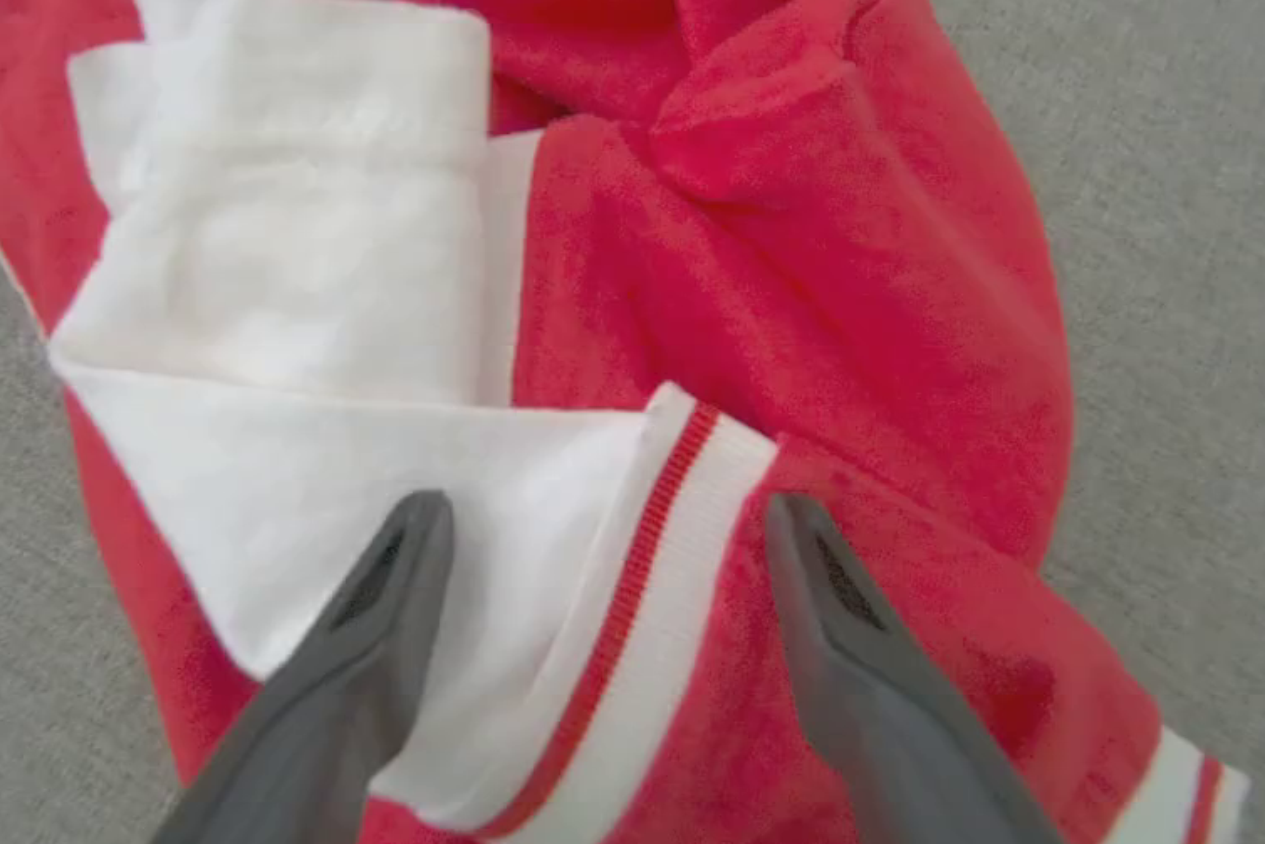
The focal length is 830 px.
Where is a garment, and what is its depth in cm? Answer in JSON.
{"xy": [728, 264], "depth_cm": 11.7}
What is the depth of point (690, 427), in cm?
11.0
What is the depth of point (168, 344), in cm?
10.4
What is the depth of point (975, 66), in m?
0.174
